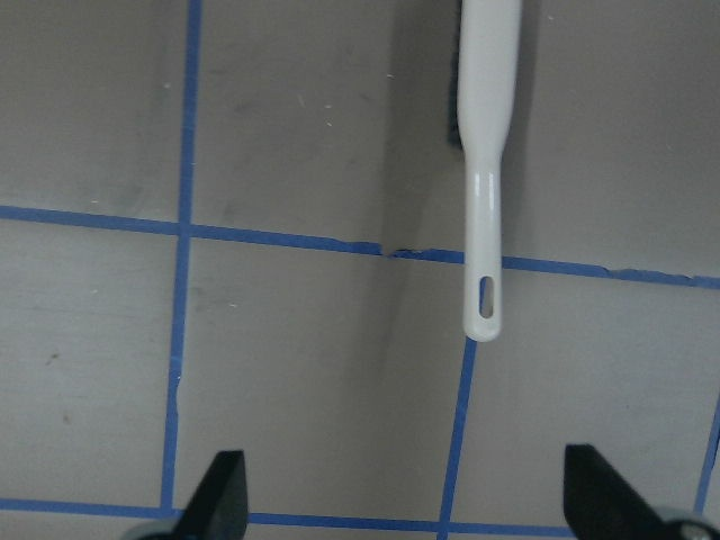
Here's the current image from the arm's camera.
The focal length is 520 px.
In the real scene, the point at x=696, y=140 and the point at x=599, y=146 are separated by eight centimetres, point to point.
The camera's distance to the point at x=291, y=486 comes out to forty-four centimetres.
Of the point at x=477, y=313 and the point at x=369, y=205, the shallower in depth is the point at x=477, y=313.
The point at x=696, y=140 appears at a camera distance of forty-three centimetres.
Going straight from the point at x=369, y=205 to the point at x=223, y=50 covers sixteen centimetres.
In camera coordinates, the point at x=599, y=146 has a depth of forty-two centimetres.
